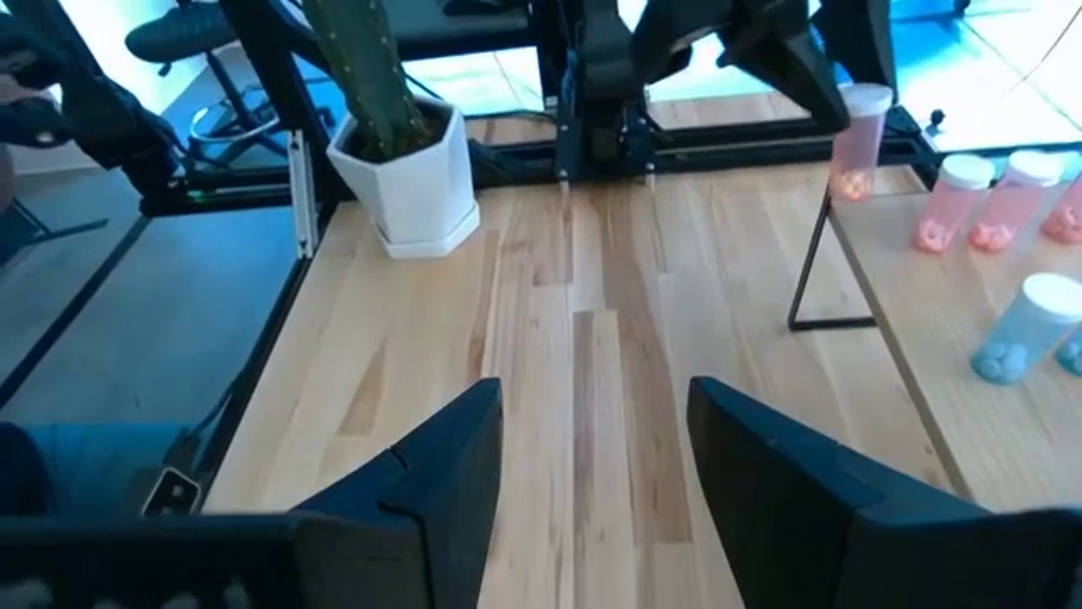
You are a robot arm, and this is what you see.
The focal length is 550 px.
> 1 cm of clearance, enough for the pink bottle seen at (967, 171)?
No
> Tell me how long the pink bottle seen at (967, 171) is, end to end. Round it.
6 cm
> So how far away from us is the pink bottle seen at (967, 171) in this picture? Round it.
32 cm
